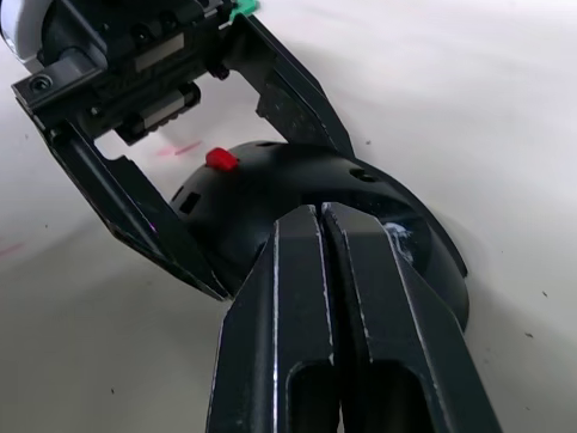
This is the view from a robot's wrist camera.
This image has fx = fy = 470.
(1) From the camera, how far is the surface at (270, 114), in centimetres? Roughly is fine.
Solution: 18 cm
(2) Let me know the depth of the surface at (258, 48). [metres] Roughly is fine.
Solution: 0.17 m
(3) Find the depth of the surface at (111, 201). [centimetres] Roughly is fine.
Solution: 14 cm
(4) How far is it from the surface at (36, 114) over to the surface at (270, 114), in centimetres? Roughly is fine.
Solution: 8 cm
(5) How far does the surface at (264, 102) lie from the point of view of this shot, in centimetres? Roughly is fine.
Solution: 18 cm
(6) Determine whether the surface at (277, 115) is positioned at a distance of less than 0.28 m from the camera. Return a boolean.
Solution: True
